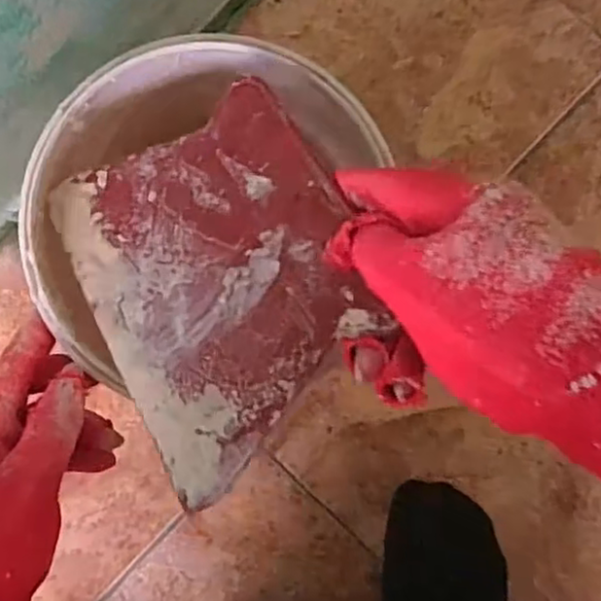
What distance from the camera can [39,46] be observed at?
322 mm

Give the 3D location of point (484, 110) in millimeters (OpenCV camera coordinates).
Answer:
(135, -145, 529)

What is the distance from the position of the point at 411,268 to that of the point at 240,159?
4.04 inches

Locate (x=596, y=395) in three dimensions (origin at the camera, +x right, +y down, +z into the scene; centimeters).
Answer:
(8.6, 2.8, 21.4)

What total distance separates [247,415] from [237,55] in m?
0.18

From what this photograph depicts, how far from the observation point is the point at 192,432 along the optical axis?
279mm

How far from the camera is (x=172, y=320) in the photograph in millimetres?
293

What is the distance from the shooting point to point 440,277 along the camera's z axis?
0.756 feet

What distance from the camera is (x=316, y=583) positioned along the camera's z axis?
51.7cm

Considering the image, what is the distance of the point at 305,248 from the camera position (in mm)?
281

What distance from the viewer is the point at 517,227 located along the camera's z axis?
226mm

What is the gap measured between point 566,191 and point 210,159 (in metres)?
0.34

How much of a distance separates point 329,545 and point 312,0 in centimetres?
41.5

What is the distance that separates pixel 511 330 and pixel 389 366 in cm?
5.5

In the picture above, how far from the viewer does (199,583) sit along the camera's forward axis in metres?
0.51

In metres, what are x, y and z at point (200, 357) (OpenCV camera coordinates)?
(-0.045, 0.024, 0.286)

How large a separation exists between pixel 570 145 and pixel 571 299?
14.17 inches

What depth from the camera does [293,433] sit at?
511 mm
